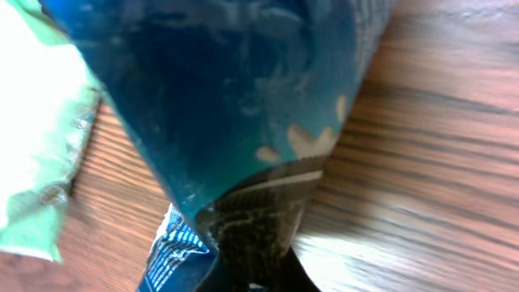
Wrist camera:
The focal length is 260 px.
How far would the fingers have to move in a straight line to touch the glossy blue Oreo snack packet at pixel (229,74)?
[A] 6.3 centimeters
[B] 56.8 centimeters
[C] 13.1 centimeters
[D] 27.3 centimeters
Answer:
[A]
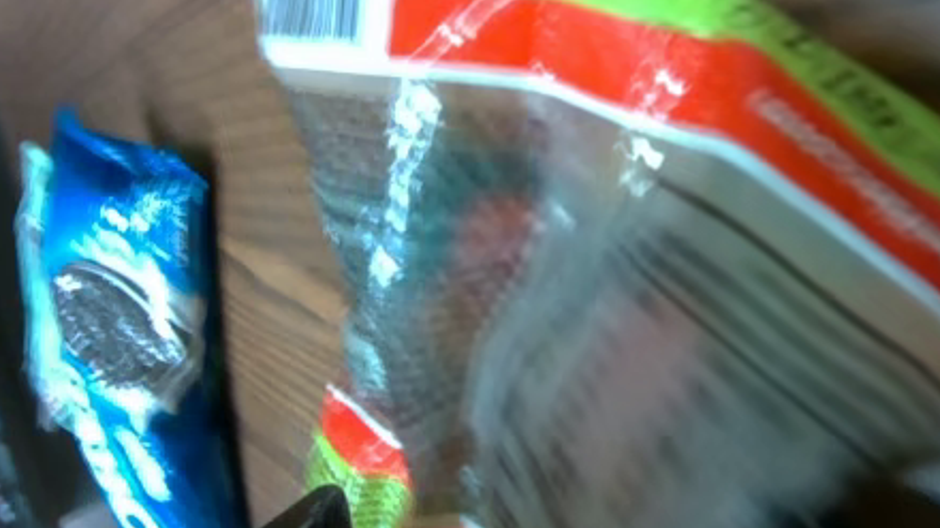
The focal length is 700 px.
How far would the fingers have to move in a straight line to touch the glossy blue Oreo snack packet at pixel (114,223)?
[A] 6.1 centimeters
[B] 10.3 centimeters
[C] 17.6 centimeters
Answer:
[C]
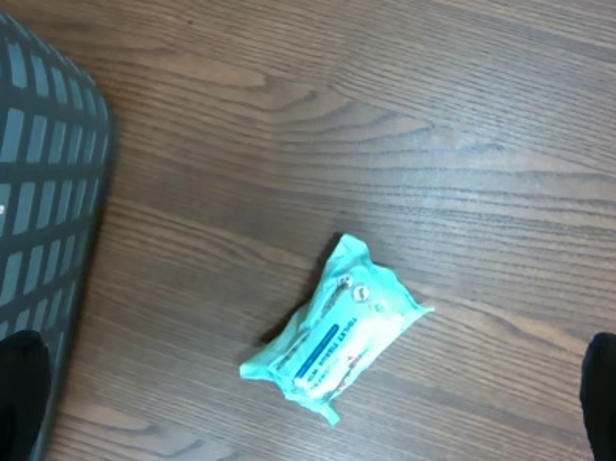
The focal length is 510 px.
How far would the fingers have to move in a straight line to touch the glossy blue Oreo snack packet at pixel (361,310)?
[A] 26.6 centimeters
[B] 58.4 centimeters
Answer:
[A]
